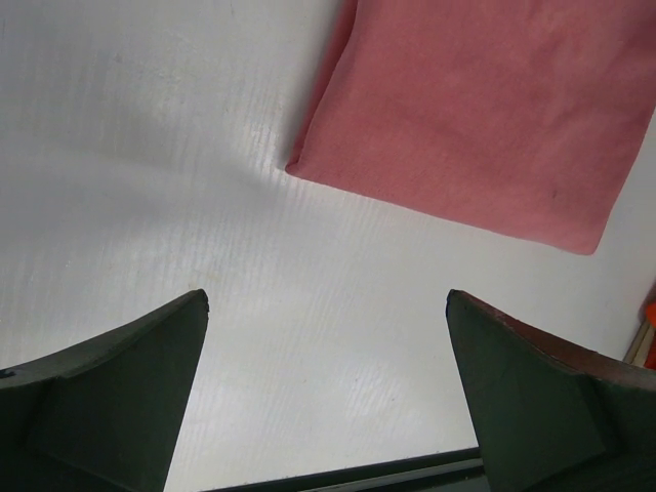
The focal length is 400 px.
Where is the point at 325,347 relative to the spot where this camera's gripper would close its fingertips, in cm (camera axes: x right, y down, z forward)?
(0.1, 4.3, 10.3)

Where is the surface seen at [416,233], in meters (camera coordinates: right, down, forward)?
(0.057, -0.012, 0.252)

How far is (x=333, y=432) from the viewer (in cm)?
28.6

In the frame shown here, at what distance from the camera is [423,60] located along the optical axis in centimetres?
19.3

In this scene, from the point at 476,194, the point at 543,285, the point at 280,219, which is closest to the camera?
the point at 280,219

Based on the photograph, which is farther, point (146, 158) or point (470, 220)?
point (470, 220)

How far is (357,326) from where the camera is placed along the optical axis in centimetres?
25.8

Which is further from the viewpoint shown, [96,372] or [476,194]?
[476,194]

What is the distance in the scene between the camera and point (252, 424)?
0.249 m

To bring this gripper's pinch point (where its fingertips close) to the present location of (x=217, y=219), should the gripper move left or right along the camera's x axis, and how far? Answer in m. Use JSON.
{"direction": "left", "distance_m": 0.051}

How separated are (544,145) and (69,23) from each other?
255mm

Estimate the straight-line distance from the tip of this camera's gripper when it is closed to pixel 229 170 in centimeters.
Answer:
8.0

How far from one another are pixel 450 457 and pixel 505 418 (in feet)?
1.048

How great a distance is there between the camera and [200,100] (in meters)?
0.170

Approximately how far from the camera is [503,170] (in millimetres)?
245

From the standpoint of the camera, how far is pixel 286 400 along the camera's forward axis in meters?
0.254

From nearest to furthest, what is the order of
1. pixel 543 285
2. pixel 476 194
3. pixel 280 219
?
pixel 280 219 → pixel 476 194 → pixel 543 285

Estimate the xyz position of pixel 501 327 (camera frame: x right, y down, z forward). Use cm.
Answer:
(4.5, 1.9, 10.2)

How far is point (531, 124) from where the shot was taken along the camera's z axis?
23.9 cm

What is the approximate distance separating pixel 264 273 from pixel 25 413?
154 mm

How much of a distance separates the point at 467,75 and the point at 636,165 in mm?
234

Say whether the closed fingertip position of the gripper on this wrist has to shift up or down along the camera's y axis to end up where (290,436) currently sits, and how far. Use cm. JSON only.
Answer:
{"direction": "down", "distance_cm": 10.6}

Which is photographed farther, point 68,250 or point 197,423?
point 197,423

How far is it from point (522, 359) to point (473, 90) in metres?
0.169

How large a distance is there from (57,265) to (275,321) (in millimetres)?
109

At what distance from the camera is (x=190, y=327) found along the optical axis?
0.129m

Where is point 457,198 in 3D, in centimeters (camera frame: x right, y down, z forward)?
(7.7, -3.2, 23.5)
